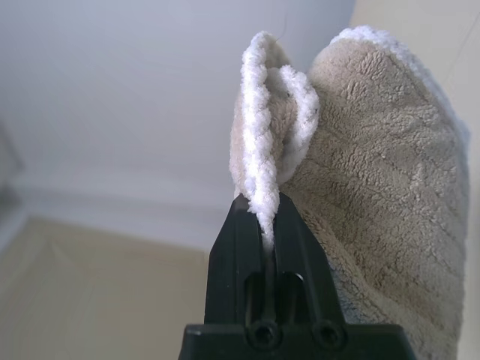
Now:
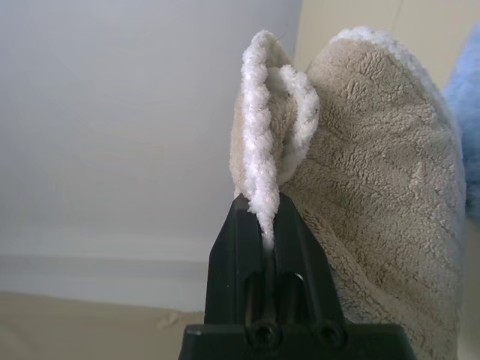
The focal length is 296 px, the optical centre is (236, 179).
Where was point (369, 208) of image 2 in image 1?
moved
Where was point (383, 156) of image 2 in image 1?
moved
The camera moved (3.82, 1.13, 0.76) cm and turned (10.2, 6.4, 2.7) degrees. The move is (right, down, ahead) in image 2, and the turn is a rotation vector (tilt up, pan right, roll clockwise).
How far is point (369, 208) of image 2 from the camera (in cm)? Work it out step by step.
Match in image 1: it moved, so can't triangulate
Depth by eye ≈ 13.1 cm
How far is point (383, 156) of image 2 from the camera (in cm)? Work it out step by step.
Match in image 1: it moved, so can't triangulate
Depth by eye ≈ 13.4 cm
